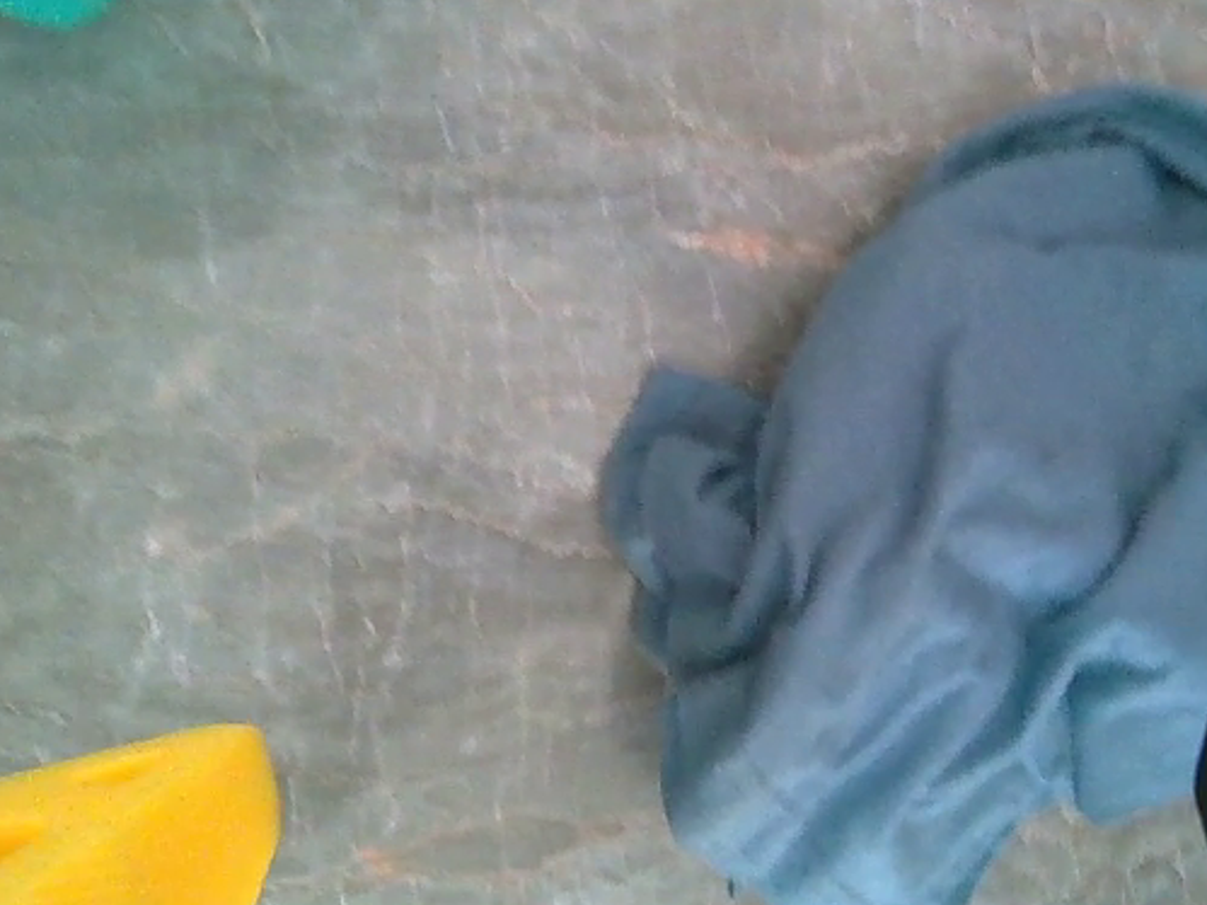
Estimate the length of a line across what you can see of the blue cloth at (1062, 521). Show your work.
Actual size ≈ 19.7 cm
Edges: (926, 175), (1172, 798)
Size in pixels = √((1172 − 926)² + (798 − 175)²) = 670 px
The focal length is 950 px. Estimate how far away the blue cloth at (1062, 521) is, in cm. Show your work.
Depth = focal length × actual size ÷ size in pixels = 950 × 19.7 ÷ 670 = 27.9 cm
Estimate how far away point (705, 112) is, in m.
0.301
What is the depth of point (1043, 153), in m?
0.305
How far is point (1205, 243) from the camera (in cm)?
31.0
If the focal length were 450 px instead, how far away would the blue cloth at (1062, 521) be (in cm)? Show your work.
Depth = focal length × actual size ÷ size in pixels = 450 × 19.7 ÷ 670 = 13.2 cm
